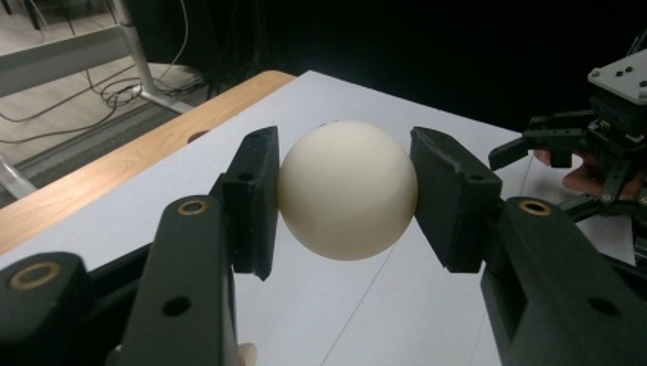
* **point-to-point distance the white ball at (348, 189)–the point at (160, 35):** 214 cm
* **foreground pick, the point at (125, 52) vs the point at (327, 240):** The point at (327, 240)
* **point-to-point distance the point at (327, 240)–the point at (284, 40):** 157 cm
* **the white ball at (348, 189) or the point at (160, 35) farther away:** The point at (160, 35)
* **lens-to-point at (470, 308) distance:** 28 cm
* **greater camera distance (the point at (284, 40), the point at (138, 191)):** The point at (284, 40)
